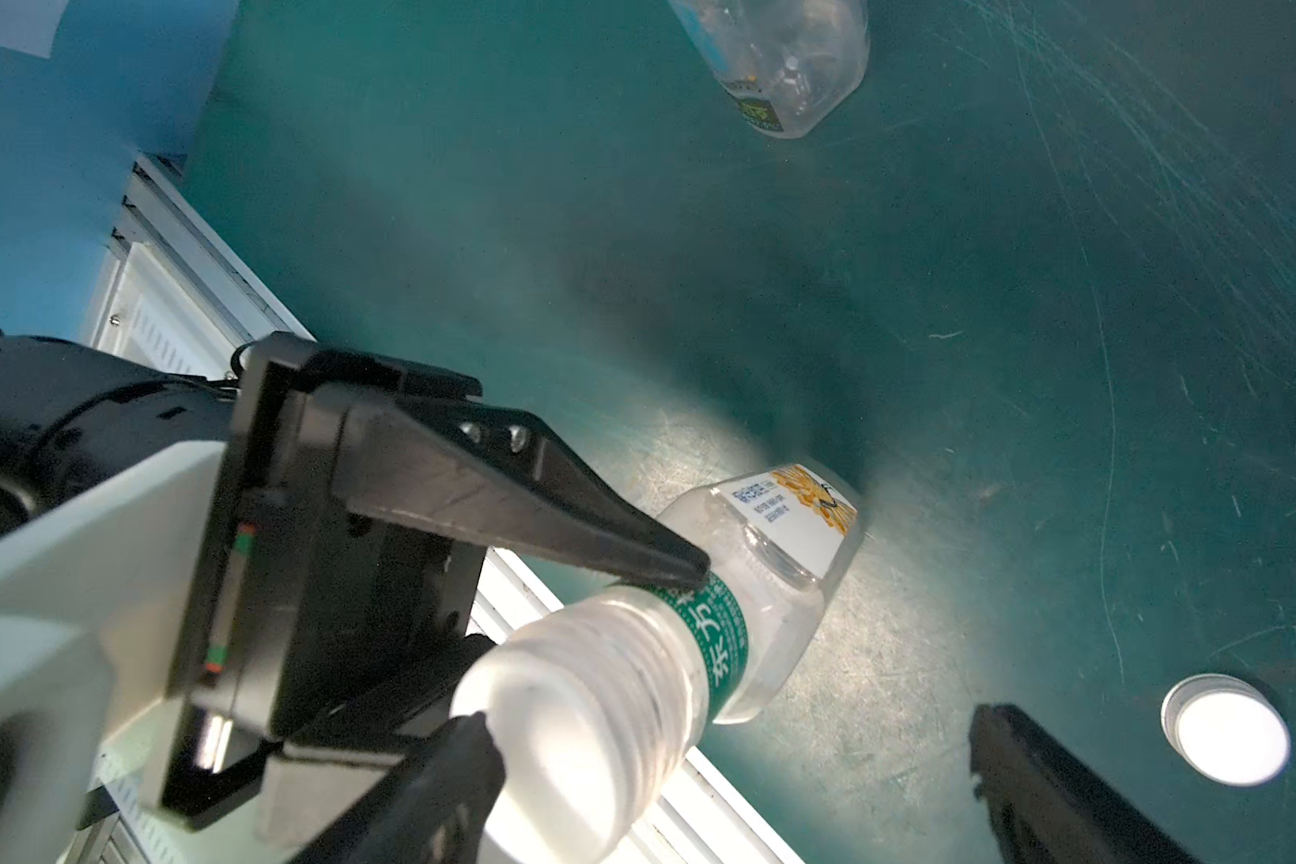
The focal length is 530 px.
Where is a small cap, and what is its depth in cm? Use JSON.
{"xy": [1223, 726], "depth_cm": 22.8}
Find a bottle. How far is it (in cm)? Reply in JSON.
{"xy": [601, 689], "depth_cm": 9.4}
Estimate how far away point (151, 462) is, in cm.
10.8
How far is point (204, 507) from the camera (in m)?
0.112
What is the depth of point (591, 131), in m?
0.311
